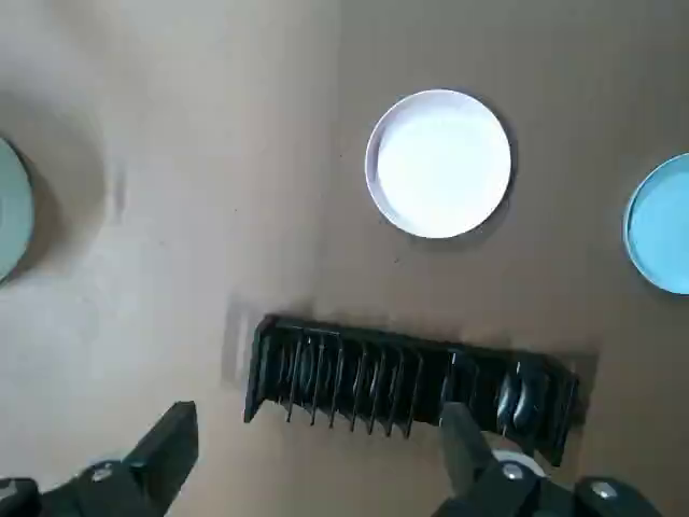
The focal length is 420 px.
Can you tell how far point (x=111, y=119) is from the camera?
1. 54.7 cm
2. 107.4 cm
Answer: 1. 54.7 cm
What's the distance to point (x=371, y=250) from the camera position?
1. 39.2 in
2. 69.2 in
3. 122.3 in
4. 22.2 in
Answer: 4. 22.2 in
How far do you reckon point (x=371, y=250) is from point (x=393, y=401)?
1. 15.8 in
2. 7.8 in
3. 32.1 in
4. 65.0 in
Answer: 2. 7.8 in
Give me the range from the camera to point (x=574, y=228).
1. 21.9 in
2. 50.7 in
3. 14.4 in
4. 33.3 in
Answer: 1. 21.9 in
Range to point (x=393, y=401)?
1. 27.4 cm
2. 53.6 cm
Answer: 2. 53.6 cm
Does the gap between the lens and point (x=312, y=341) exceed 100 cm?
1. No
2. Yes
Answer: 1. No
